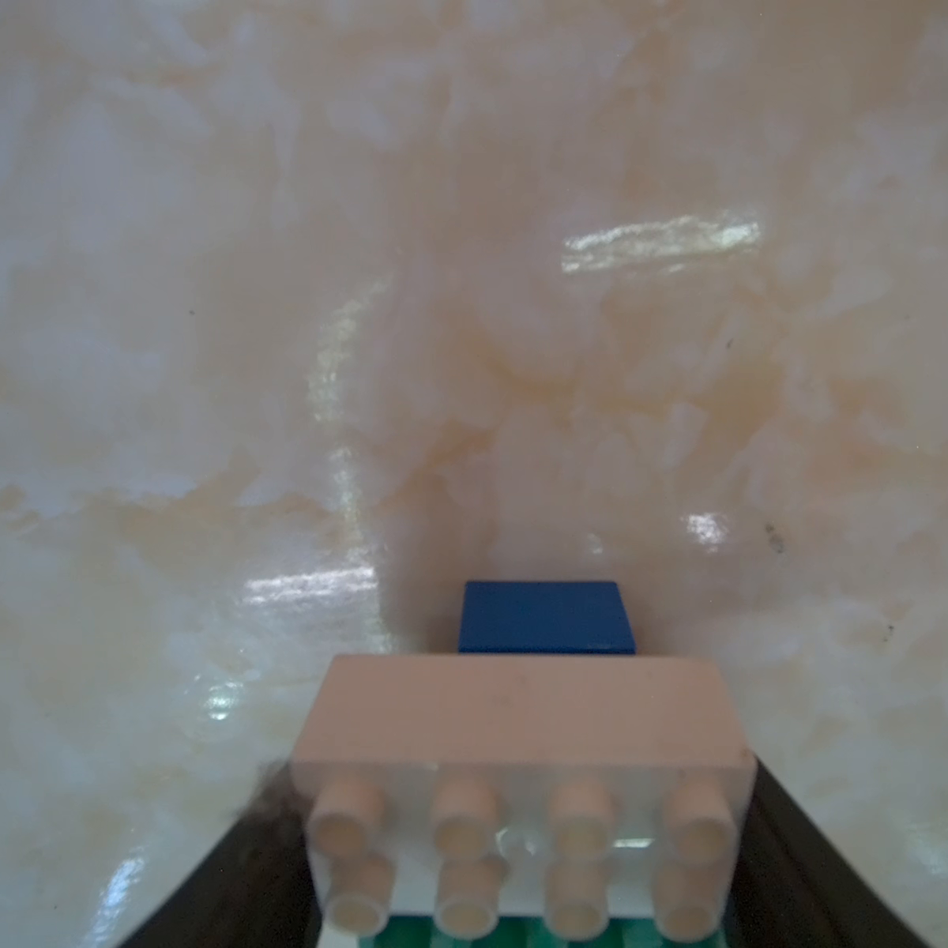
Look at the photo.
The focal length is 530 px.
How do I reposition the tool tip sideways and up or down so it's aimed at the blue lego brick at (520, 617)? 0.1 centimetres right and 1.9 centimetres up.
What is the remaining forward travel for the fingers to reach the blue lego brick at (520, 617)? Roughly 1.6 centimetres.
